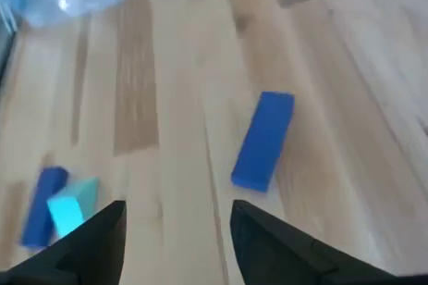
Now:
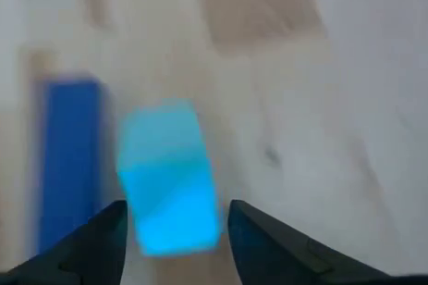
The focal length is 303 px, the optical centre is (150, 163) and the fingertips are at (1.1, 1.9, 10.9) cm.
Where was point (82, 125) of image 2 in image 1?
[51, 188]
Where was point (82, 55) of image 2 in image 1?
[64, 158]
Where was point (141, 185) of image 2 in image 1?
[57, 211]
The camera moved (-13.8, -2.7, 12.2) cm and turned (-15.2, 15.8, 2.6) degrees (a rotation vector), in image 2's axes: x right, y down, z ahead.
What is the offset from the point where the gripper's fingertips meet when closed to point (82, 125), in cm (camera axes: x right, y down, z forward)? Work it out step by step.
In image 1: (51, 188)
Lens distortion: small
Corrected for the turn = (51, 188) rotated by (15.2, -15.8, -2.6) degrees = (-56, 112)
Parallax in x = -56 − 82 = -138 px
Pixels from centre = -56 − 150 = -206 px
Depth = (focal length × move right − pixels from centre × move ahead) / parallax = (303 × (-13.8) − (-206) × 12.2) / (-138) = (-4181.4 − (-2513.2)) / (-138) = -1668.2 / (-138) = 12.1 cm
Right of the camera = (x − centre x) × depth / focal length = (82 − 150) × 12.1 / 303 = -2.7 cm
Down from the camera = (y − centre y) × depth / focal length = (125 − 163) × 12.1 / 303 = -1.5 cm
From the fingertips = (right, down, depth) − fingertips = (-2.7, -1.5, 12.1) − (1.1, 1.9, 10.9) = (-3.8, -3.4, 1.2) cm
Would closing now pinch that exact spot? no
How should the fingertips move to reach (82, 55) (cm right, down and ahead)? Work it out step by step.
In image 1: (64, 158)
Lens distortion: small
Corrected for the turn = (64, 158) rotated by (15.2, -15.8, -2.6) degrees = (-46, 75)
Parallax in x = -46 − 82 = -128 px
Pixels from centre = -46 − 150 = -196 px
Depth = (focal length × move right − pixels from centre × move ahead) / parallax = (303 × (-13.8) − (-196) × 12.2) / (-128) = (-4181.4 − (-2391.2)) / (-128) = -1790.2 / (-128) = 14.0 cm
Right of the camera = (x − centre x) × depth / focal length = (82 − 150) × 14.0 / 303 = -3.1 cm
Down from the camera = (y − centre y) × depth / focal length = (55 − 163) × 14.0 / 303 = -5.0 cm
From the fingertips = (right, down, depth) − fingertips = (-3.1, -5.0, 14.0) − (1.1, 1.9, 10.9) = (-4.2, -6.9, 3.1) cm
Would closing now pinch that exact spot? no
